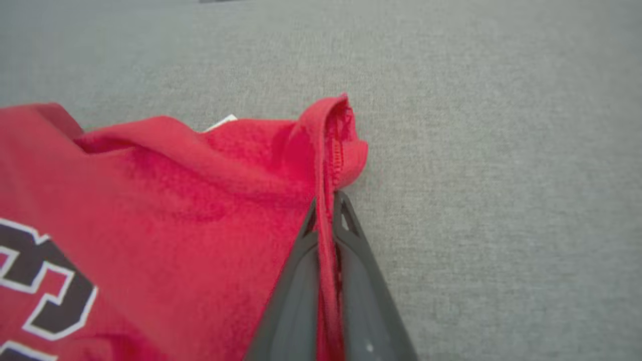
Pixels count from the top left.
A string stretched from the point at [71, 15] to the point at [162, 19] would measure 13 cm.
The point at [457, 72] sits 17 cm from the camera.
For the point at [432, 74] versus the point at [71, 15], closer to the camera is the point at [432, 74].
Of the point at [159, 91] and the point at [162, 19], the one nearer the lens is the point at [159, 91].
